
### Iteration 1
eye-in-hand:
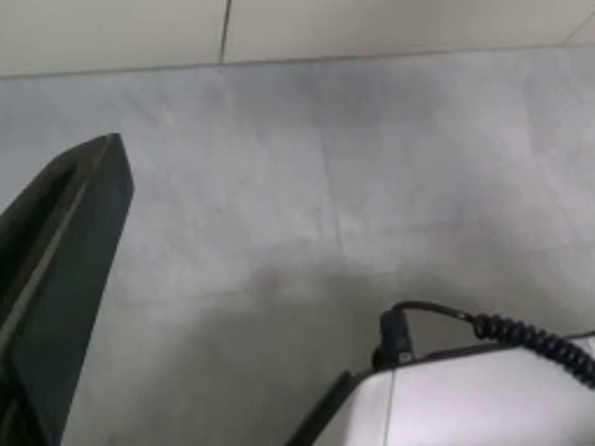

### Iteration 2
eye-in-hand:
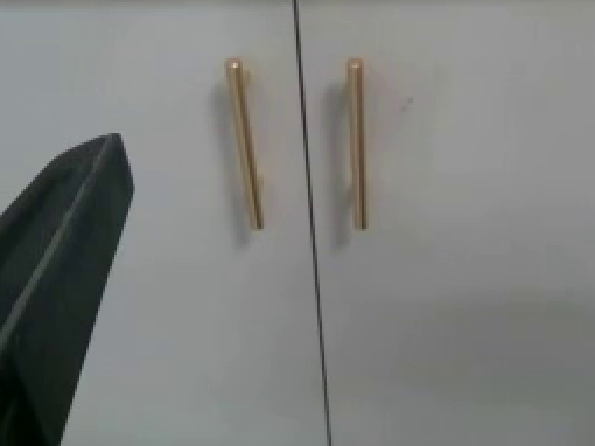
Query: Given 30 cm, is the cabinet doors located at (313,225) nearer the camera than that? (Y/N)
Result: N
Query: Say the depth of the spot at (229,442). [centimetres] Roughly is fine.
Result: 86 cm
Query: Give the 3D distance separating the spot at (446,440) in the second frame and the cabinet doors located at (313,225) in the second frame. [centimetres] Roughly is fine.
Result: 34 cm
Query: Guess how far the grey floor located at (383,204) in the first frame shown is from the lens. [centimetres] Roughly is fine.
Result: 91 cm
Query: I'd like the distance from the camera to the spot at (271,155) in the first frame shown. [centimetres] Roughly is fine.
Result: 90 cm
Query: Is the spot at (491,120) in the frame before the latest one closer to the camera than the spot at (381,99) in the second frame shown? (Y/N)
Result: N
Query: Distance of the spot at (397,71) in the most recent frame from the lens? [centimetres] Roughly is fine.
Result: 53 cm
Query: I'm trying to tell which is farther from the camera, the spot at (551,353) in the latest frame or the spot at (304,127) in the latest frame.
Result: The spot at (551,353) in the latest frame
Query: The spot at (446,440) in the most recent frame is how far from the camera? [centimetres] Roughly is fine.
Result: 84 cm
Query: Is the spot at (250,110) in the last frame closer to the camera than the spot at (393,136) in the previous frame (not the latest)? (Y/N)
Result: Y
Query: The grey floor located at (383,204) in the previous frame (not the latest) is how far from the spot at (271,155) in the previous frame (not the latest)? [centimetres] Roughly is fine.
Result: 14 cm
